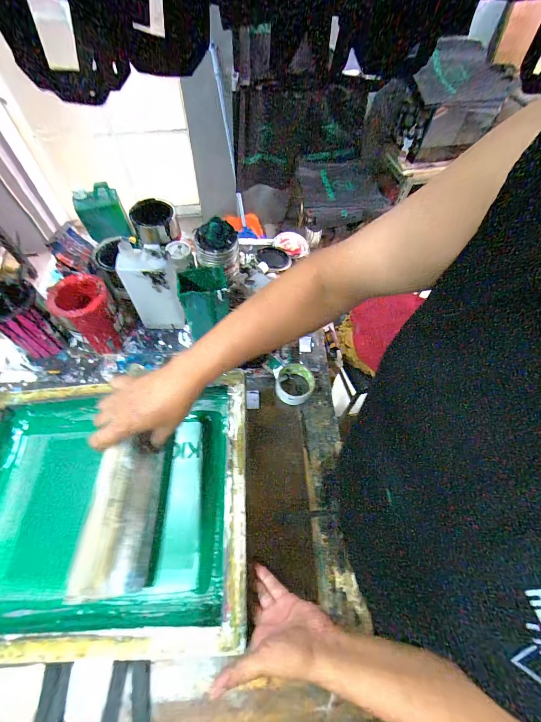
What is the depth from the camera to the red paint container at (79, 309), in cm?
64.2
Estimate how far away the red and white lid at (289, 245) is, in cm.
90.0
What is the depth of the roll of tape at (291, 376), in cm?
67.8
